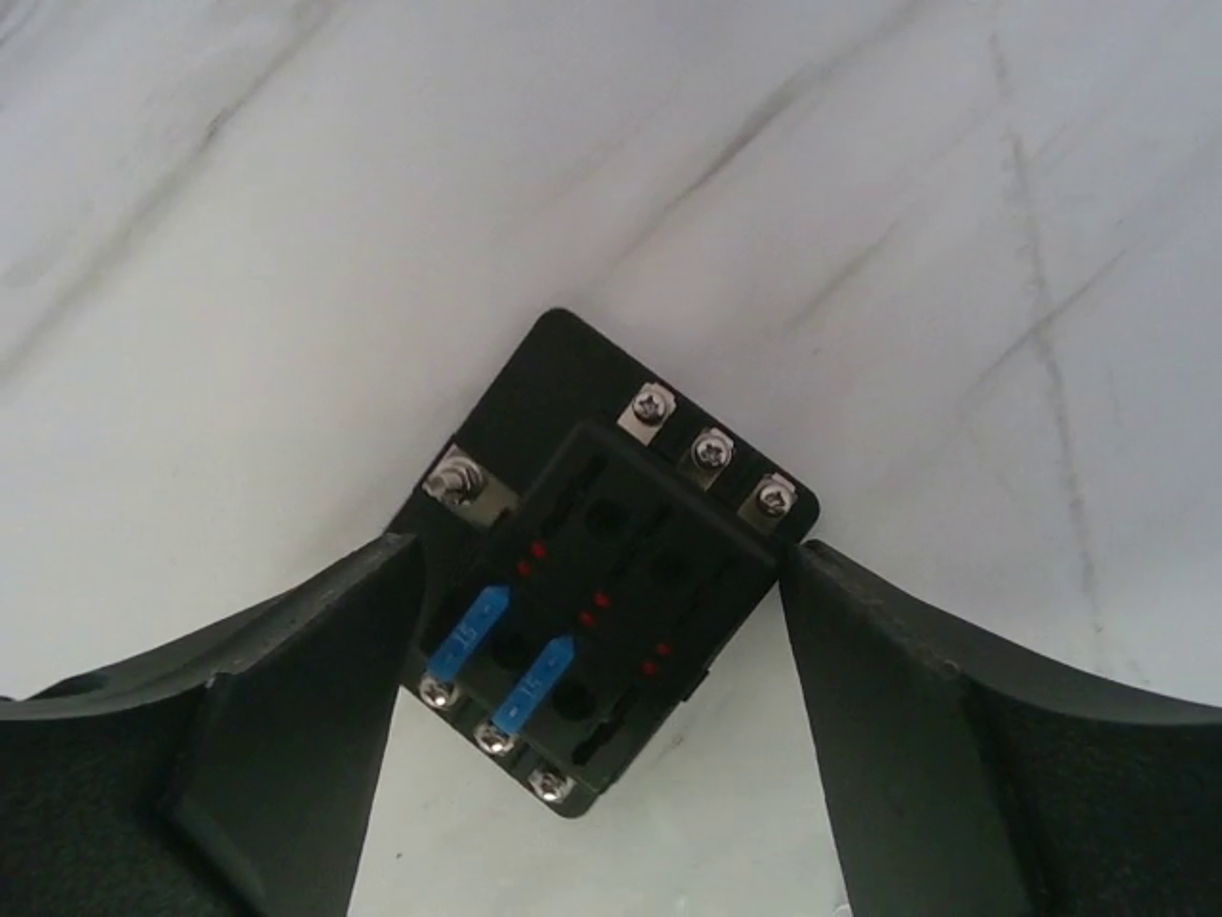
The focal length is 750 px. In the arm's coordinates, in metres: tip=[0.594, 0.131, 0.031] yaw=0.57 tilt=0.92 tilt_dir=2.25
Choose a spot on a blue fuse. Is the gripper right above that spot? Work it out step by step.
Blue fuse: pixel (558, 654)
Where the gripper would land: (588, 554)
Offset right in the picture ≈ -0.004 m
Offset up in the picture ≈ -0.017 m
Picture right, in the arm's axes = (cos(yaw), sin(yaw)) = (cos(0.57), sin(0.57)) = (0.842, 0.540)
Picture up, in the arm's axes = (-sin(yaw), cos(yaw)) = (-0.540, 0.842)
Move = offset right * picture right + offset up * picture up = -0.004 * (0.842, 0.540) + (-0.017) * (-0.540, 0.842) = (0.006, -0.016) m
Goal = tip + move = (0.594, 0.131) + (0.006, -0.016) = (0.600, 0.115) m
Distance to move = sqrt(0.006^2 + (-0.016)^2) = 0.017 m
Lined up (within 0.02 m)? 0.017 < 0.02, so yes
